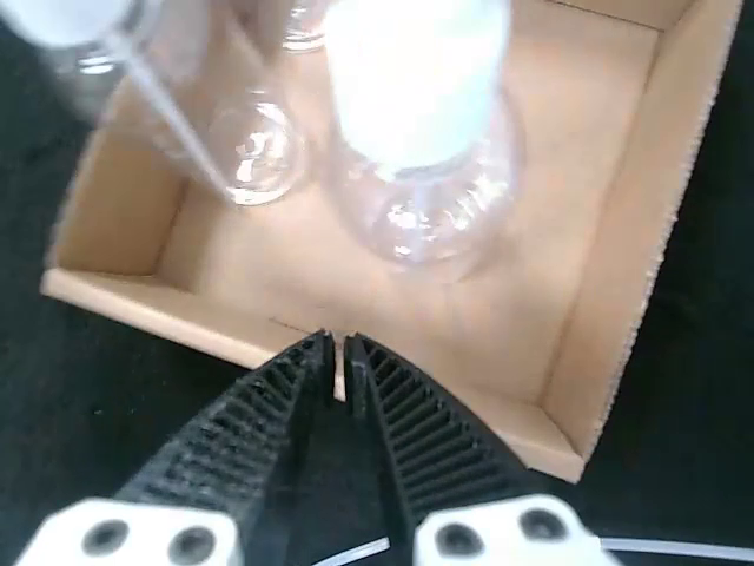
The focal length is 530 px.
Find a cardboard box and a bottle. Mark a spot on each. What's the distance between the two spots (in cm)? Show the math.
Cardboard box: at (610, 79), depth ≈ 18.6 cm
Bottle: at (436, 221), depth ≈ 18.7 cm
Gap across the image ≈ 7.7 cm
Depth gap = 18.7 - 18.6 = 0.1 cm
Distance = sqrt(gap across the image^2 + depth gap^2) = sqrt(7.7^2 + 0.1^2) = 7.7 cm
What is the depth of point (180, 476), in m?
0.086
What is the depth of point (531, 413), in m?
0.171
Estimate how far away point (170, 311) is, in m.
0.151
